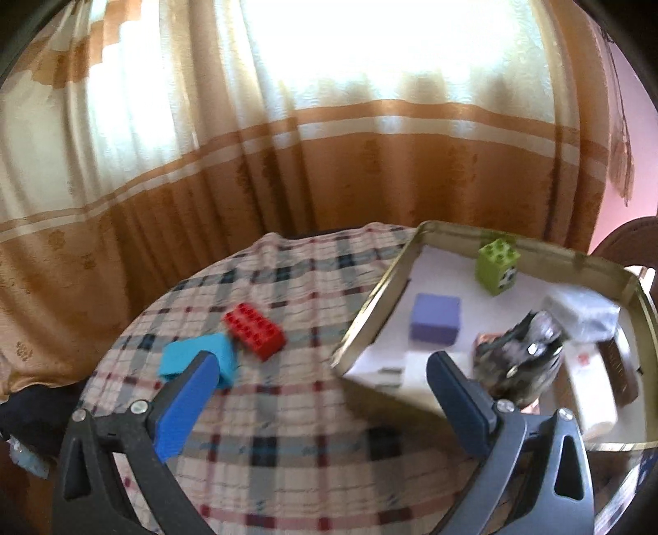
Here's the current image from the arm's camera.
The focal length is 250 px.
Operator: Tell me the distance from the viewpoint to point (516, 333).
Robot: 11.4 cm
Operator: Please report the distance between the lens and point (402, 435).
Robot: 13.9 cm
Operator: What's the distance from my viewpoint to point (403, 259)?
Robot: 23.1 cm
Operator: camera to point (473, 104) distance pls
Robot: 29.3 cm
